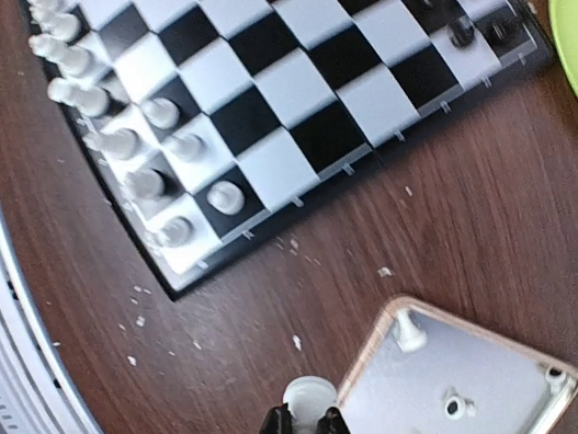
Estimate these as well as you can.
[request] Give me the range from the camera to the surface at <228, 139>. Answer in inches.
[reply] 7.7 in
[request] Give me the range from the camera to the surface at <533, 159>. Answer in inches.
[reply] 7.8 in
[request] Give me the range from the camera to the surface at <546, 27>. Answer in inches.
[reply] 7.4 in
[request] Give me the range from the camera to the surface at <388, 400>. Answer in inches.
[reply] 8.5 in
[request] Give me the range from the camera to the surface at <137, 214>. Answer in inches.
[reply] 8.0 in
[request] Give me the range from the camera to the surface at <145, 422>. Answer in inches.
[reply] 9.3 in
